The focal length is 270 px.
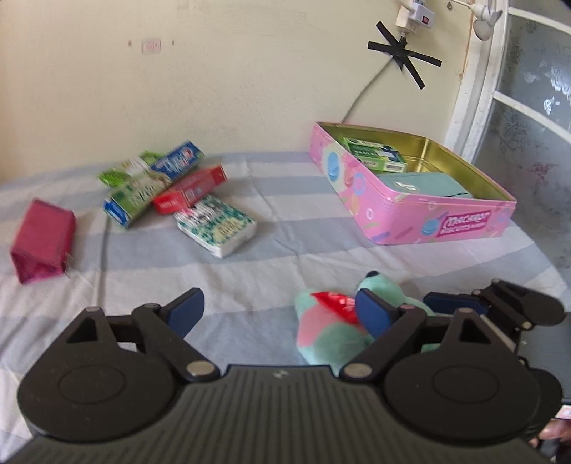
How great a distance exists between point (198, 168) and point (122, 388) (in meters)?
0.414

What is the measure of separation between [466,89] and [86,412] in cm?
84.5

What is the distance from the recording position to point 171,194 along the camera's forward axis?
282 millimetres

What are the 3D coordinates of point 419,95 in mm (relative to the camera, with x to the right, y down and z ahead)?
(347, -332, 529)

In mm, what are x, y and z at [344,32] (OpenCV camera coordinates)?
(128, -385, 402)

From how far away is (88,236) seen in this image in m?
0.262

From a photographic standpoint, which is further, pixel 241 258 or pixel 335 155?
pixel 335 155

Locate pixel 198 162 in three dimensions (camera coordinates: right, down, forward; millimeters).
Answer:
(-141, -118, 442)

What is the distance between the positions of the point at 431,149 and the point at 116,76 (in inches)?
26.80

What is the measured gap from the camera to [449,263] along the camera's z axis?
0.285m

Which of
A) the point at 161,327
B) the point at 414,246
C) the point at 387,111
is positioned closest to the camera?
the point at 161,327

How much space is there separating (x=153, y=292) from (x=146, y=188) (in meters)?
0.144

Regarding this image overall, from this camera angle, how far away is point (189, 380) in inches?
2.25

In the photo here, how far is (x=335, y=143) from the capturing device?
38.5cm

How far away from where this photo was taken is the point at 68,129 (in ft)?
1.186

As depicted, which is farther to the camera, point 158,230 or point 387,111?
point 387,111

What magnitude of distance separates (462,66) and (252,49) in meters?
0.571

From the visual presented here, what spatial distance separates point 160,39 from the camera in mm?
330

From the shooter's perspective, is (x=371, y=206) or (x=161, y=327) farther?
(x=371, y=206)

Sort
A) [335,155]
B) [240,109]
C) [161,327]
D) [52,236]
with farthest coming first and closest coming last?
[240,109] > [335,155] > [52,236] > [161,327]

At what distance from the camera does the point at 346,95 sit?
0.493 metres

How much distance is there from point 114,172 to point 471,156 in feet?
2.787

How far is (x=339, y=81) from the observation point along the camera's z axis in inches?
18.49
